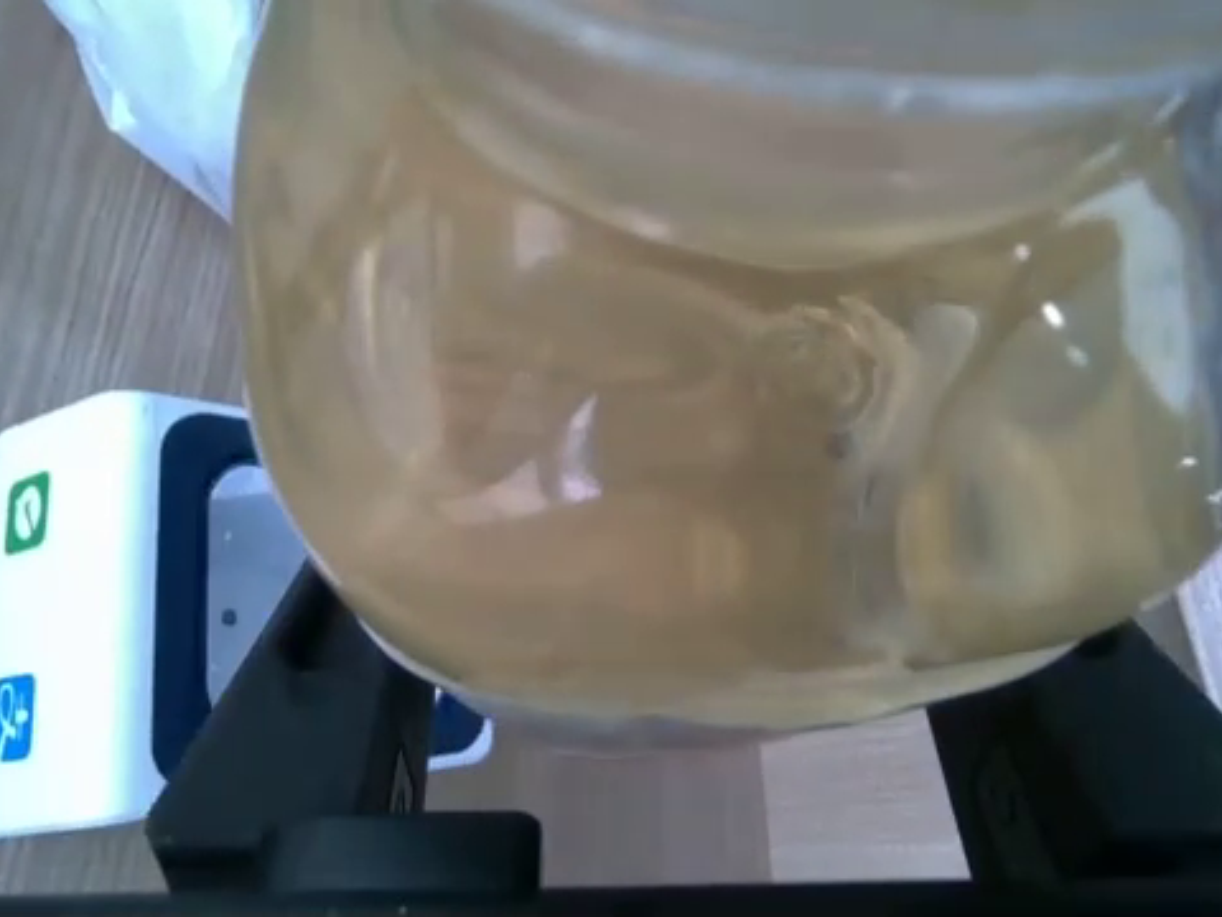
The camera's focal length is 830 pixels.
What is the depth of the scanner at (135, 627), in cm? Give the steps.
True size ≈ 9.2 cm
Edge pixels: (117, 824), (158, 396)
Size in pixels = sqrt((158 - 117)^2 + (824 - 396)^2) = 430 px
Distance from the camera = focal length * true size / size in pixels = 830 * 9.2 / 430 = 17.8 cm
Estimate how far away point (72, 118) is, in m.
0.25
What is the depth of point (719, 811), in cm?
42.5
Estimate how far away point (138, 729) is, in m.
0.17
